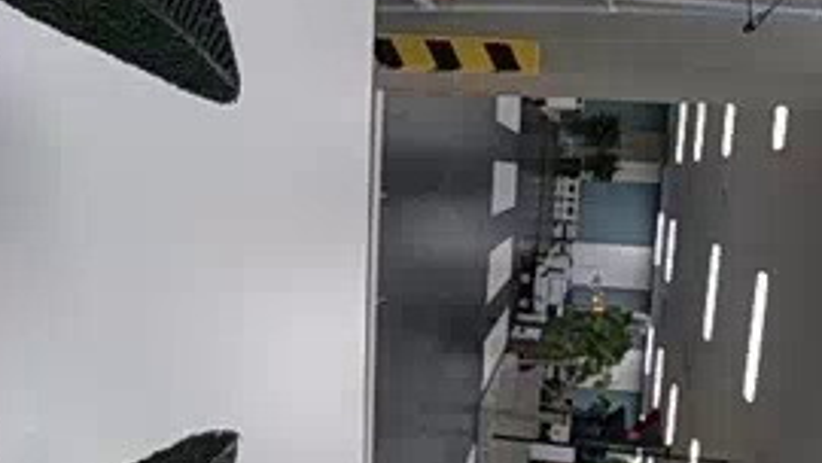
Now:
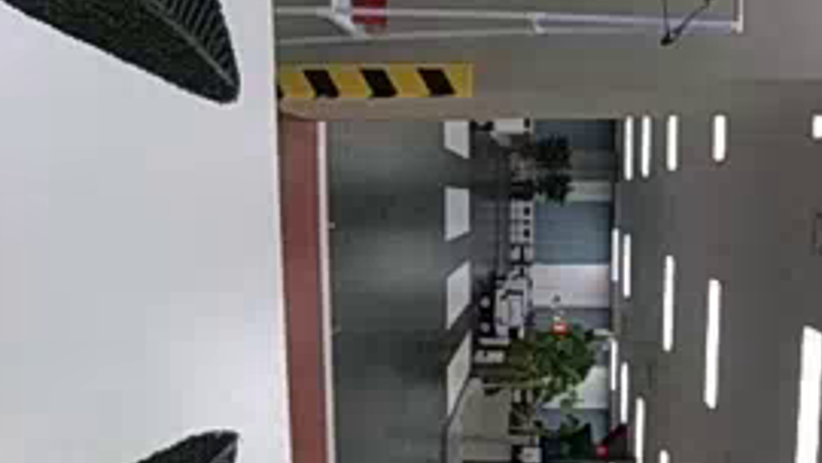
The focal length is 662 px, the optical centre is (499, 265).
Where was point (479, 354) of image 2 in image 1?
[516, 330]
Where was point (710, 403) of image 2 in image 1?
[749, 397]
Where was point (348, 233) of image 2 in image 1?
[398, 203]
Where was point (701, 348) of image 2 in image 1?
[744, 341]
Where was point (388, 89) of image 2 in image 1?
[452, 62]
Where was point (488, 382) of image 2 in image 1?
[523, 358]
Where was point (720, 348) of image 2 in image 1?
[762, 343]
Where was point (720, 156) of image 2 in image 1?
[779, 146]
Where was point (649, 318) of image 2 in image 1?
[690, 305]
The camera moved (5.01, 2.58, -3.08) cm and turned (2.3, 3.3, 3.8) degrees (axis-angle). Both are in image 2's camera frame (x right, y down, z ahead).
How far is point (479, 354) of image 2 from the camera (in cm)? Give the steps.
In image 1: (516, 330)
Lens distortion: small
With the camera's turn undone = (516, 330) rotated by (-2.3, -3.3, -3.8) degrees = (483, 357)
Shift in x = 483 - 479 = 4 px, too small to triangulate
Estimated depth ~ 928.2 cm
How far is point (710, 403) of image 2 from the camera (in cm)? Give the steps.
In image 1: (749, 397)
Lens distortion: small
With the camera's turn undone = (749, 397) rotated by (-2.3, -3.3, -3.8) degrees = (717, 406)
Shift in x = 717 - 710 = 7 px, too small to triangulate
Estimated depth ~ 657.0 cm
